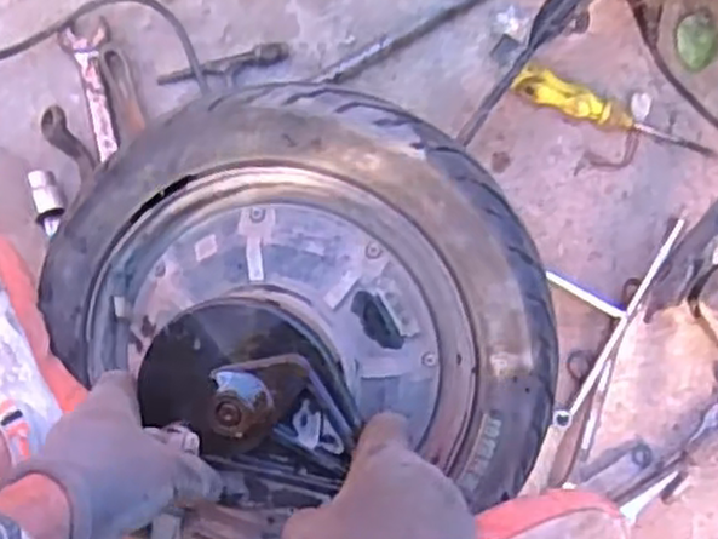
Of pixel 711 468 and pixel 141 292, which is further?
pixel 711 468

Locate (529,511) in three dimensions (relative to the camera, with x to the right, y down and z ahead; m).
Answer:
(0.111, 0.159, 0.599)

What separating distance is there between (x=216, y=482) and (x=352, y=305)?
0.482 feet

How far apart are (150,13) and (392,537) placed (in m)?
0.543

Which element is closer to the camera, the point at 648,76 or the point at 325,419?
the point at 325,419

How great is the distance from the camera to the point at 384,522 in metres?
0.451

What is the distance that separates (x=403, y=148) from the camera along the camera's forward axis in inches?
22.74

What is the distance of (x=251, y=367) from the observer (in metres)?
0.529

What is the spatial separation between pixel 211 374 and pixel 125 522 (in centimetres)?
11.4

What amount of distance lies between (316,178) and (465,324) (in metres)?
0.132

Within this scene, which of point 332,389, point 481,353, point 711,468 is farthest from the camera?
point 711,468

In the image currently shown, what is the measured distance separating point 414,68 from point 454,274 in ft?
1.017

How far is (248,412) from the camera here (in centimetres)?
52.5

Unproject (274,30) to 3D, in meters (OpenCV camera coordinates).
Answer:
(-0.076, -0.202, 0.834)

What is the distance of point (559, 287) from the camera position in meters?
0.823

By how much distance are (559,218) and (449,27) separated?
7.55 inches

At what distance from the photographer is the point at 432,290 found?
607 mm

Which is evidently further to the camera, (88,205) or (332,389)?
(88,205)

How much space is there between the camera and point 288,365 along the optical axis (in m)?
0.523

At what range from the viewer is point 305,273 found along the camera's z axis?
0.598 meters

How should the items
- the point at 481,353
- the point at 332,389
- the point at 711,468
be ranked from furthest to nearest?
the point at 711,468
the point at 481,353
the point at 332,389

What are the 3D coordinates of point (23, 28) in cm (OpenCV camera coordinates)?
(-28.5, -20.1, 79.6)

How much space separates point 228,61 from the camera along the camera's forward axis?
80.5 centimetres
